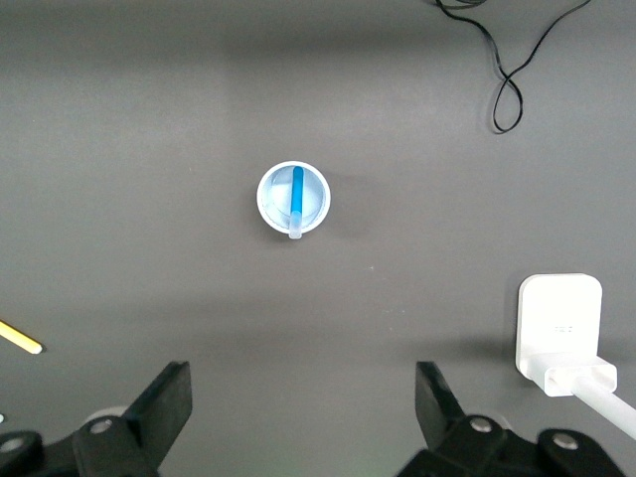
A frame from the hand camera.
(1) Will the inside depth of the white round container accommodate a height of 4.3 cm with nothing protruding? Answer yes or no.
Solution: yes
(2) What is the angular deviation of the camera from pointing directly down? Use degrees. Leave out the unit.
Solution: 10
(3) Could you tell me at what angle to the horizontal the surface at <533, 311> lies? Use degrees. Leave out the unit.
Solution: 2
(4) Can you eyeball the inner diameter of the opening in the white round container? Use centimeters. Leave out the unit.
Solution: 8.2
